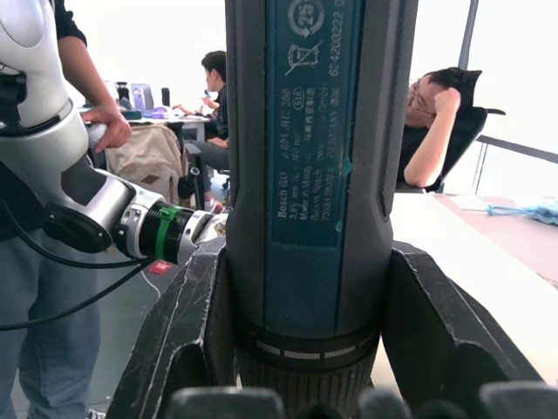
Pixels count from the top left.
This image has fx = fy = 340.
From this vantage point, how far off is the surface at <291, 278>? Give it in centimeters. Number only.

7.0

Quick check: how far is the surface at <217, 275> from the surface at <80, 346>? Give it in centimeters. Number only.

93.2

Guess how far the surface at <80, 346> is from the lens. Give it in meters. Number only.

0.810

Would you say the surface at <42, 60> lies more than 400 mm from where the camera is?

No

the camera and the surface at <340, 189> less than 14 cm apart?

Yes

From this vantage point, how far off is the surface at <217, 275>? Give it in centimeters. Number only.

7.0

